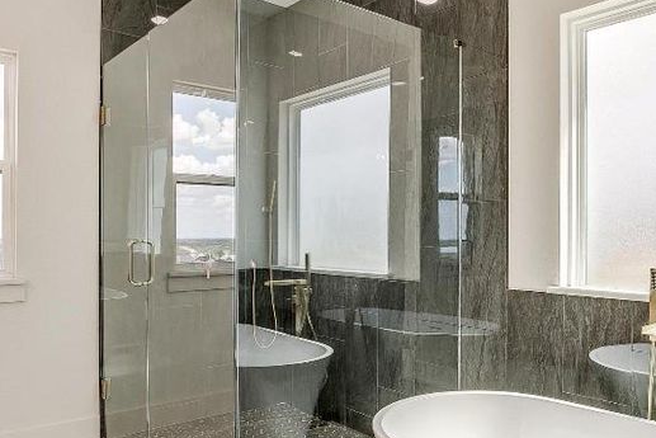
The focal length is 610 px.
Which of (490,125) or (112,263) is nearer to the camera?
(490,125)

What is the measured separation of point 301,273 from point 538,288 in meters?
1.03

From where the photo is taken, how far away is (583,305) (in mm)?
2352

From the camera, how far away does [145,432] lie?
123 inches

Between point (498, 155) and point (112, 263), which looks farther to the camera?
point (112, 263)

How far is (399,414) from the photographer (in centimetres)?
213

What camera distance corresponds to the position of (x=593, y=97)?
8.13ft

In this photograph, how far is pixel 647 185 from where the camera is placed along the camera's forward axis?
7.47ft

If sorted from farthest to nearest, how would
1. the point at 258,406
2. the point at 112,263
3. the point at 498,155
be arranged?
1. the point at 112,263
2. the point at 498,155
3. the point at 258,406

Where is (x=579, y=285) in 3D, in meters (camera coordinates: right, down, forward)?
(1.06, 0.28, 2.45)

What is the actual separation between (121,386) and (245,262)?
1.59 meters

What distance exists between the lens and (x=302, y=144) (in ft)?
7.90

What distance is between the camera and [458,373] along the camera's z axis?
110 inches

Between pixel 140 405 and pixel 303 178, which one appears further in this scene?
pixel 140 405

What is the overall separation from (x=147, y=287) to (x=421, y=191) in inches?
55.0

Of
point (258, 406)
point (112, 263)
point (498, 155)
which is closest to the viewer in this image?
point (258, 406)

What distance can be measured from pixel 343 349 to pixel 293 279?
383 mm

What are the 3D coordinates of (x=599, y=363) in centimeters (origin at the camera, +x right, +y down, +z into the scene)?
(108, 57, 227)

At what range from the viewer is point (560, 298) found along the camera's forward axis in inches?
96.0

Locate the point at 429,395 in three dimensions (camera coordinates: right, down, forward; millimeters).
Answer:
(382, 662, 2225)

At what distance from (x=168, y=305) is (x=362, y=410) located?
39.3 inches

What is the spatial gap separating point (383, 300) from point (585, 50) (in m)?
1.37

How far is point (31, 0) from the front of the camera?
351 centimetres
